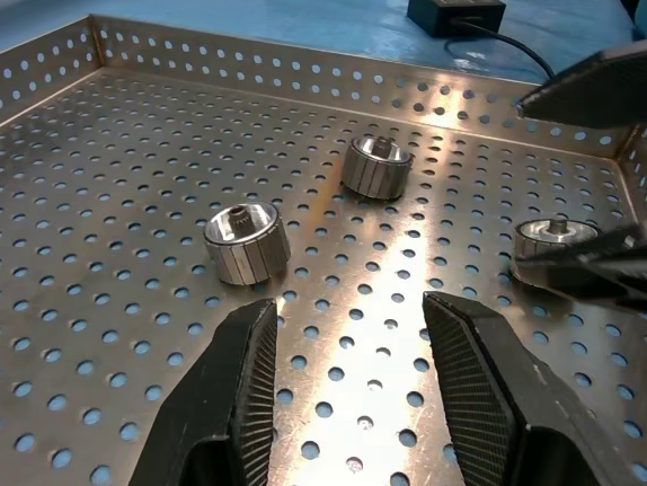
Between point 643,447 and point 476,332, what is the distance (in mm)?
132

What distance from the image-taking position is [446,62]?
0.370 metres

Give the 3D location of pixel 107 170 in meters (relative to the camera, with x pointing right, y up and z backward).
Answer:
(-0.129, 0.043, -0.261)

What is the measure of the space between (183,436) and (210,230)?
0.145m

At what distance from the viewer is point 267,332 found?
95mm

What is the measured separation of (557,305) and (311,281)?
11.4cm

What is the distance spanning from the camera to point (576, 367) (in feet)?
0.599

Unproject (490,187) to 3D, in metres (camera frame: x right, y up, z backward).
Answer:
(0.100, 0.033, -0.270)

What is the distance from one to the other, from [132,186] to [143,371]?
0.122 m

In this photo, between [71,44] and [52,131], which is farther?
[71,44]

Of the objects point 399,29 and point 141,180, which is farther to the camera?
point 399,29

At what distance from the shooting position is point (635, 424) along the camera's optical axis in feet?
0.549

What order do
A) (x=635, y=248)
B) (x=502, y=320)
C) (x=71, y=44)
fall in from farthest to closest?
1. (x=71, y=44)
2. (x=635, y=248)
3. (x=502, y=320)

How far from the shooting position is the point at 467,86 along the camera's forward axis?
306mm

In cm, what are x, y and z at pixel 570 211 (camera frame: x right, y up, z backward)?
(14.2, 1.8, -25.9)

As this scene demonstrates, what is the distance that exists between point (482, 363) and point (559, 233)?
0.154 meters

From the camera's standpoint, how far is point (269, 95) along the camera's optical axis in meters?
0.338

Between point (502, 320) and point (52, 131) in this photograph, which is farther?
point (52, 131)

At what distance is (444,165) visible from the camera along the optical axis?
0.286m

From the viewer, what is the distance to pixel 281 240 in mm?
206

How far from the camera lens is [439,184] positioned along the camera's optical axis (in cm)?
27.2

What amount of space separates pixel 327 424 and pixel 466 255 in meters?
0.114

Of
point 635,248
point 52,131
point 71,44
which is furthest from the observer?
point 71,44
